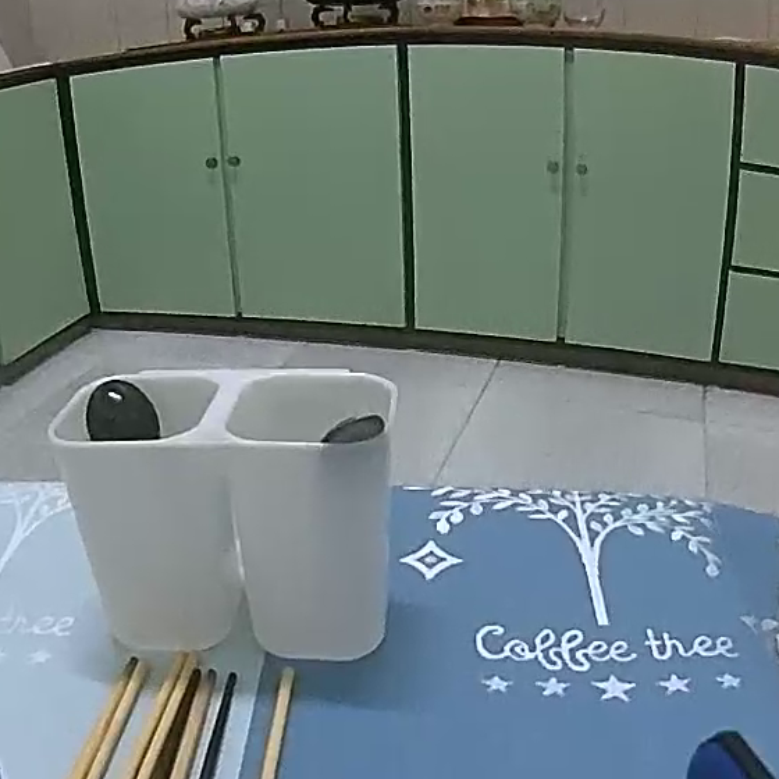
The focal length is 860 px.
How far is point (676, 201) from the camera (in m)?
1.642
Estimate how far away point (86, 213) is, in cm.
217.5
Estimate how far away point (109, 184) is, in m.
2.105
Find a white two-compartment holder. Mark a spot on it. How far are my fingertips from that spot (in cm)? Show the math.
Where the fingertips would meet: pixel (352, 745), depth ≈ 12.9 cm
White two-compartment holder: pixel (238, 501), depth ≈ 36.5 cm
Forward = object depth − fingertip depth = 36.5 − 12.9 = 23.6 cm
Right of the fingertips ≈ -4.7 cm
Down from the fingertips ≈ -4.0 cm
Straight-line distance = √(forward² + right² + down²) = √(23.6² + (-4.7)² + (-4.0)²) = 24.4 cm
